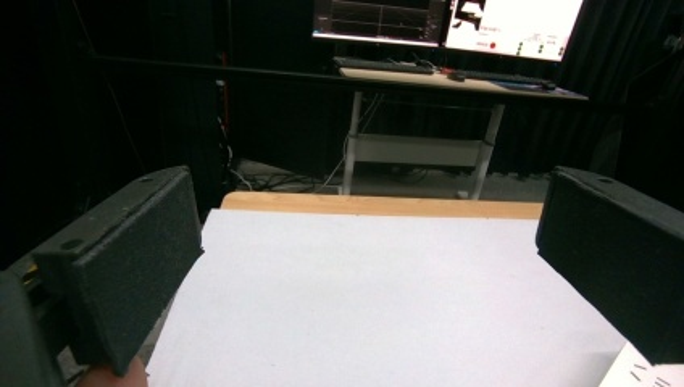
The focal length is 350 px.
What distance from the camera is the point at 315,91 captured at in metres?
2.012

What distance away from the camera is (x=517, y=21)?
1645mm

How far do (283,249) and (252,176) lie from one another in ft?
6.321

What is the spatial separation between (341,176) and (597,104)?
4.602 ft

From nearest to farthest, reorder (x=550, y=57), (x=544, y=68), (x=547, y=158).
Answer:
(x=550, y=57)
(x=544, y=68)
(x=547, y=158)

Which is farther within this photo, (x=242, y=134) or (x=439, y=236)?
(x=242, y=134)

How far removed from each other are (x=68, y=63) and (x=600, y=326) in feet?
4.421

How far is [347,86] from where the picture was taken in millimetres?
1107

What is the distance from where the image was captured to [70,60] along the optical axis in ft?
3.305

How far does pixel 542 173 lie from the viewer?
8.496ft

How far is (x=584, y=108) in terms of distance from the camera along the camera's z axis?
1236 mm

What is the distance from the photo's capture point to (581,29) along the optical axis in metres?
2.129

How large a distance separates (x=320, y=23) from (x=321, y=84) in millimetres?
668

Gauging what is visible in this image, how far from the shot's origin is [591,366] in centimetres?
29.9

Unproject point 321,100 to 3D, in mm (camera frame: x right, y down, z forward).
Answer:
(-108, -536, 2034)

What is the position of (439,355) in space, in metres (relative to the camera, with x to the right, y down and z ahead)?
(0.084, 0.138, 0.294)

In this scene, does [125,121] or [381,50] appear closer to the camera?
[125,121]

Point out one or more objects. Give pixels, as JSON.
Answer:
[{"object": "power strip", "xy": [650, 371]}]
